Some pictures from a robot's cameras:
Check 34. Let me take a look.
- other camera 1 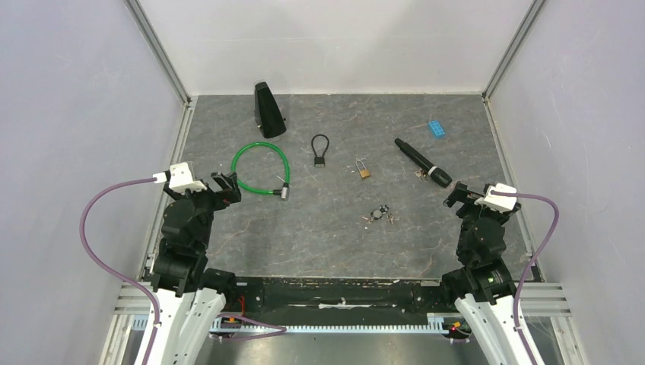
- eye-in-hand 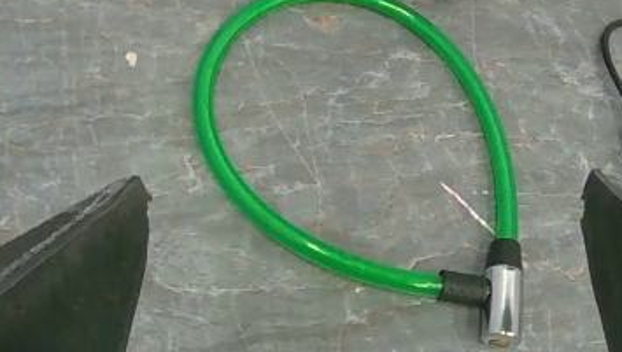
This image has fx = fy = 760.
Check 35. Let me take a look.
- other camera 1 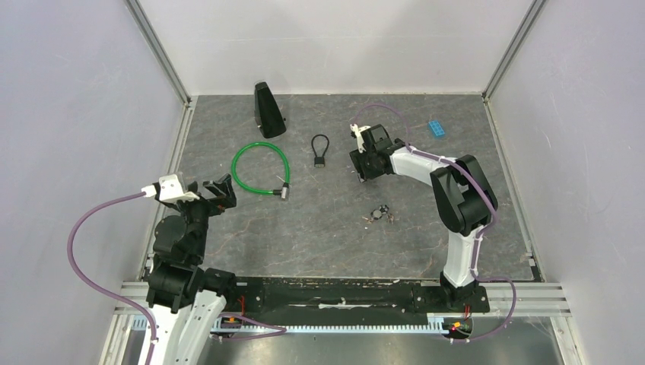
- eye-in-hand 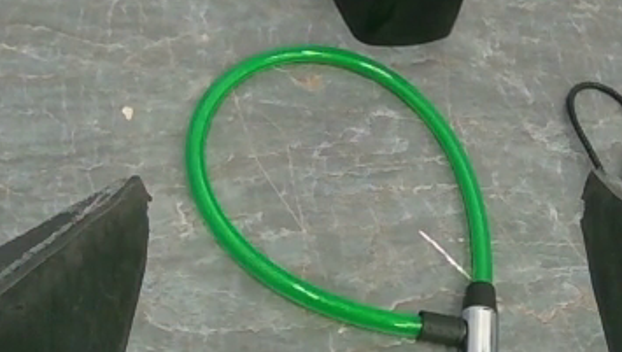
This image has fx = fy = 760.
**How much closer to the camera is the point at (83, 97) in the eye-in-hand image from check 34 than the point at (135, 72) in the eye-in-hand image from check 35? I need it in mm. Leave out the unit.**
68

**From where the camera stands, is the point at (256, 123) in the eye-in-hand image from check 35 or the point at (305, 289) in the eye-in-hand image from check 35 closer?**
point at (305, 289) in the eye-in-hand image from check 35

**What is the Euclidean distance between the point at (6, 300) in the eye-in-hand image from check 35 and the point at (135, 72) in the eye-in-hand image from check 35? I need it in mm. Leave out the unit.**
431

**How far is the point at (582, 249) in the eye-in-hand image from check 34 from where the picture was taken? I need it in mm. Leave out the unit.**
449

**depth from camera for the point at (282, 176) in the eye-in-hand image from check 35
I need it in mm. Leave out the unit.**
488

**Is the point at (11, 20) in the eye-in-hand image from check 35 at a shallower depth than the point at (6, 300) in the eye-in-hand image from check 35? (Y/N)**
N

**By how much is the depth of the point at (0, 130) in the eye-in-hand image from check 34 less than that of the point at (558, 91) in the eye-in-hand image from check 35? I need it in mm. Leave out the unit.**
155

